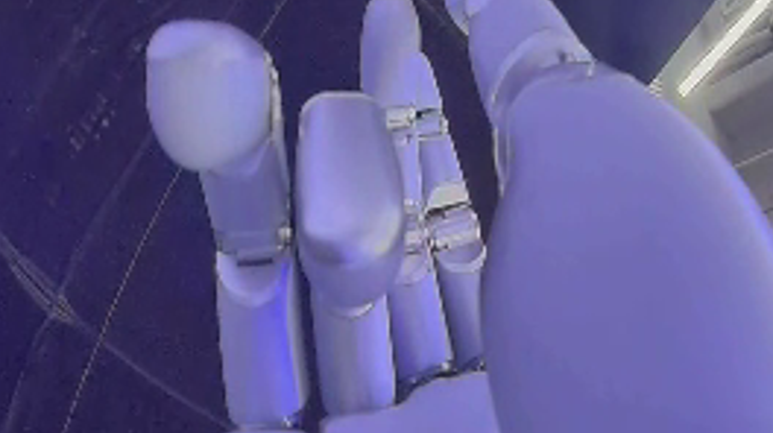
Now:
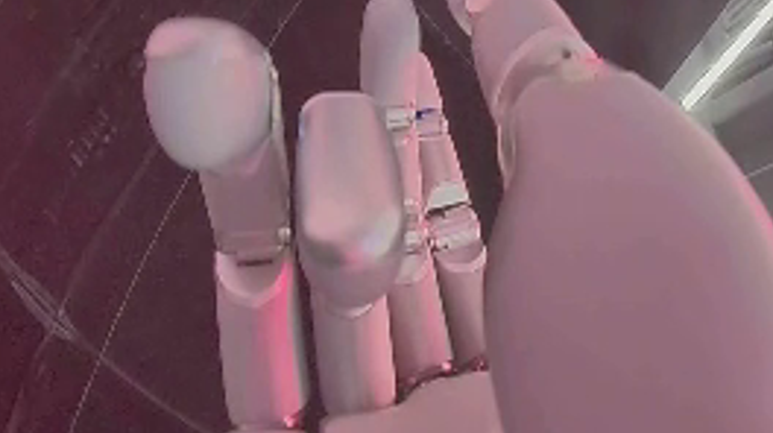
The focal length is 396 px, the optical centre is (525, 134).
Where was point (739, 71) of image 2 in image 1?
[736, 58]
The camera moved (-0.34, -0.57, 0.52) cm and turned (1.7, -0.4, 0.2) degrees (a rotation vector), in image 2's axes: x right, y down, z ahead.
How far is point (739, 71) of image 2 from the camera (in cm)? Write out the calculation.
Same point in image 1: (736, 58)
Lens distortion: too large to triangulate
Depth by eye ~ 282.0 cm
